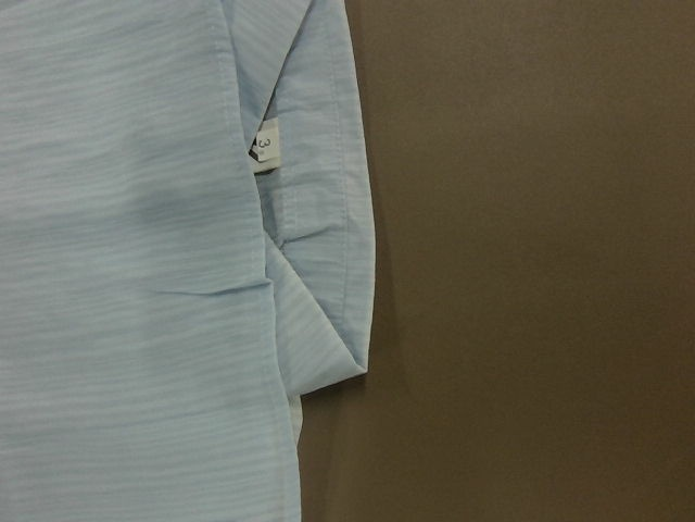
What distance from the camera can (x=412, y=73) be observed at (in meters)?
0.239

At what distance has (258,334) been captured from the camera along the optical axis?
0.237 m

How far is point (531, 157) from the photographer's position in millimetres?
228

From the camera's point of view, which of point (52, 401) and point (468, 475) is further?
point (52, 401)

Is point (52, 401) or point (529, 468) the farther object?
point (52, 401)

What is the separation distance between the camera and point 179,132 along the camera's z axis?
251mm

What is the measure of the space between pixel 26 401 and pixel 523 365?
0.239 metres

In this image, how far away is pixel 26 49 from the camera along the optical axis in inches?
10.47

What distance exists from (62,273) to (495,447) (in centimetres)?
22.4

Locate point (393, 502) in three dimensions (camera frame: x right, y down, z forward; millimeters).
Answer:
(20, 108, 222)

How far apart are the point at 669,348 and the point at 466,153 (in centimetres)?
12.1

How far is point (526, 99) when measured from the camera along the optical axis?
9.07 inches

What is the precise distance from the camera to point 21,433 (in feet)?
0.808

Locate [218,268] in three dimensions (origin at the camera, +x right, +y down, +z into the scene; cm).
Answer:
(-6.3, 0.4, 24.3)

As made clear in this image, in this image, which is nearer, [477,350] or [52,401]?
[477,350]

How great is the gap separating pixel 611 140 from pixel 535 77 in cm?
4.4

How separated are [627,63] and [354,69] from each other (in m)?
0.123

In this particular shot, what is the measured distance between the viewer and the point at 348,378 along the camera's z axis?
0.756 feet

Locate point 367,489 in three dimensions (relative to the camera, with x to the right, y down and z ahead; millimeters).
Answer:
(8, 103, 224)

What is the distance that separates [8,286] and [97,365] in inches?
2.56

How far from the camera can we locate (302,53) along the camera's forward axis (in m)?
0.244
